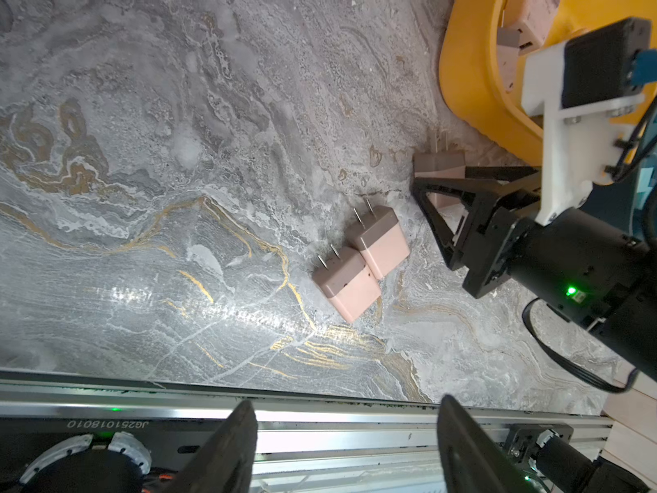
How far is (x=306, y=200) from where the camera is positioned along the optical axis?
0.217m

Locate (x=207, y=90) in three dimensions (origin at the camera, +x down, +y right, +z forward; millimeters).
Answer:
(-92, -75, 181)

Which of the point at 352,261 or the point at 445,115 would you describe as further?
the point at 445,115

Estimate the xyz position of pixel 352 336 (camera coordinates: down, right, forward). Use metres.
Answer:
(0.079, 0.023, 0.255)

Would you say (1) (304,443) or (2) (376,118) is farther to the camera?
(1) (304,443)

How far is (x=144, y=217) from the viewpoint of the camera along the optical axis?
18.1 cm

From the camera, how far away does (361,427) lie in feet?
0.916

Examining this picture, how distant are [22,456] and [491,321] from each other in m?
0.417

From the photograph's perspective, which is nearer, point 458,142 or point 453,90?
point 453,90

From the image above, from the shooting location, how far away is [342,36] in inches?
8.02

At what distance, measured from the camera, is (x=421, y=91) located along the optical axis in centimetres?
23.5

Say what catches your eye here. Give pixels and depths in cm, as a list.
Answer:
- tabletop [129,170]: 17.4 cm

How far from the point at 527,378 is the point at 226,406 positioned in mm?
413

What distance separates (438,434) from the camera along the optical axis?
9.0 cm

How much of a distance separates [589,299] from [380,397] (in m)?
0.207

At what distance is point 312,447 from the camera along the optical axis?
10.28 inches

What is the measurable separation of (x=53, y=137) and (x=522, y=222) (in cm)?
26.7

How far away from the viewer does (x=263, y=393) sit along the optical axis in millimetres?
233
